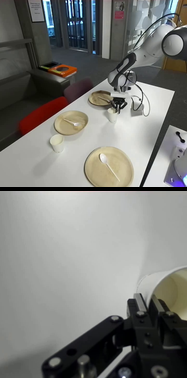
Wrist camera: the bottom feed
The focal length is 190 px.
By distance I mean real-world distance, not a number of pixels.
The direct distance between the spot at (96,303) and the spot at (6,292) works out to five inches.
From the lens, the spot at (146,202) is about ten inches away.
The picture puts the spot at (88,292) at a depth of ten inches.
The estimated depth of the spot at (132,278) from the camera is ten inches.
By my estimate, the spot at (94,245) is ten inches from the camera.
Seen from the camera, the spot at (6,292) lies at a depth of ten inches.
